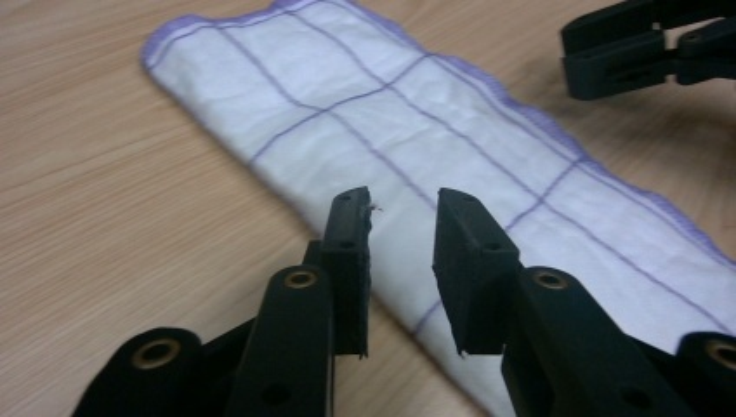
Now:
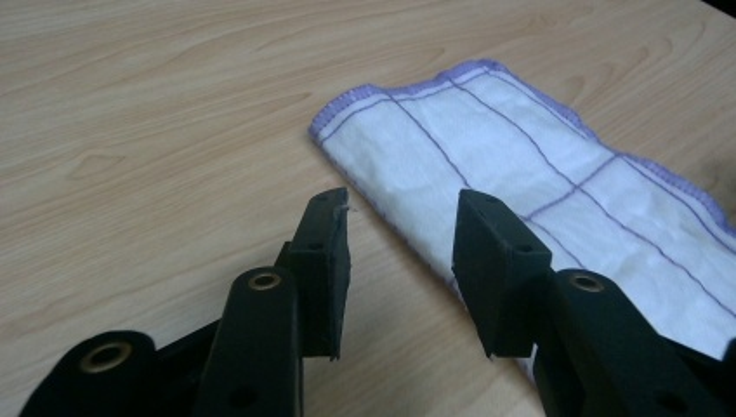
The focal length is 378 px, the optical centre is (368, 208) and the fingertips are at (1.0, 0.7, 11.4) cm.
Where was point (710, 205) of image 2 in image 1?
[495, 85]
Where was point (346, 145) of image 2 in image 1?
[170, 69]
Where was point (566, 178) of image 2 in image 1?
[379, 79]
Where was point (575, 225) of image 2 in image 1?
[369, 111]
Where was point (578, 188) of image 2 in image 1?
[388, 86]
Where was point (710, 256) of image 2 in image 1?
[493, 126]
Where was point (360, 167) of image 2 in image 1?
[180, 85]
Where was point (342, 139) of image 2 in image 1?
[167, 65]
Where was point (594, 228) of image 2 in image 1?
[388, 112]
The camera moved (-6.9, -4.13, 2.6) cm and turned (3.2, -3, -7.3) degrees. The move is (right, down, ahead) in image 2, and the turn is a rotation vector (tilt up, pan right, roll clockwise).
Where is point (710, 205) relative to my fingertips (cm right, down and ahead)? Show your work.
Match in image 1: (495, 85)
Lens distortion: small
Without the rotation = (495, 85) rotated by (-3.2, 3, 7.3) degrees = (529, 124)
Shift in x = 529 - 710 = -181 px
Pixels from centre = 529 - 368 = 161 px
Depth = (focal length * move right - pixels from centre * move ahead) / shift = (378 * (-6.9) - 161 * 2.6) / (-181) = (-2608.2 - 418.6) / (-181) = -3026.8 / (-181) = 16.7 cm
Right of the camera: about 15.3 cm
Down from the camera: about -0.1 cm
Offset = (right, down, depth) - fingertips = (15.3, -0.1, 16.7) - (1.0, 0.7, 11.4) = (14.3, -0.8, 5.3) cm
If I closed now, would that point be between the fingertips? no
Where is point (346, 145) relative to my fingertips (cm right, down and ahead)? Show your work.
Match in image 1: (170, 69)
Lens distortion: small
Without the rotation = (170, 69) rotated by (-3.2, 3, 7.3) degrees = (215, 74)
Shift in x = 215 - 346 = -131 px
Pixels from centre = 215 - 368 = -153 px
Depth = (focal length * move right - pixels from centre * move ahead) / shift = (378 * (-6.9) - (-153) * 2.6) / (-131) = (-2608.2 - (-397.8)) / (-131) = -2210.4 / (-131) = 16.9 cm
Right of the camera = (x - centre x) * depth / focal length = (346 - 368) * 16.9 / 378 = -1.0 cm
Down from the camera = (y - centre y) * depth / focal length = (145 - 208) * 16.9 / 378 = -2.8 cm
Offset = (right, down, depth) - fingertips = (-1.0, -2.8, 16.9) - (1.0, 0.7, 11.4) = (-2.0, -3.5, 5.5) cm
If I closed now, would that point be between the fingertips? no
